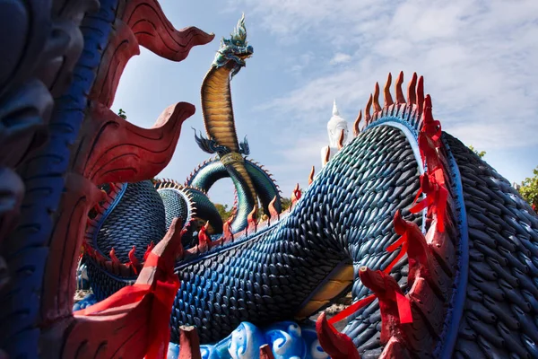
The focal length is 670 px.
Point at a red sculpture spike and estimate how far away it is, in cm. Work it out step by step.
Location: (415, 250)
Opposite edges: (399, 211), (436, 285)
Apparent size = sqrt((436 - 399)**2 + (285 - 211)**2) = 83 px
Actual size ~ 42.8 cm
Distance from the camera = focal length * actual size / apparent size = 670 * 42.8 / 83 = 345.5 cm
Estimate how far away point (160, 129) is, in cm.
305.6
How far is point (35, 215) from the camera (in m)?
2.575
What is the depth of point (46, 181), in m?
2.607
